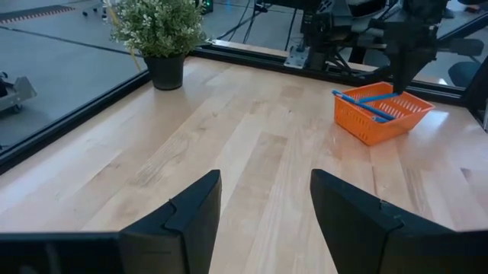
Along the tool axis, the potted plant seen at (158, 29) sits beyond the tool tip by 37 centimetres.
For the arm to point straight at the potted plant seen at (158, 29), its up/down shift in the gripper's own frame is 9 centimetres up.
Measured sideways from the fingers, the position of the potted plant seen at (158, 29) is 16 centimetres left.
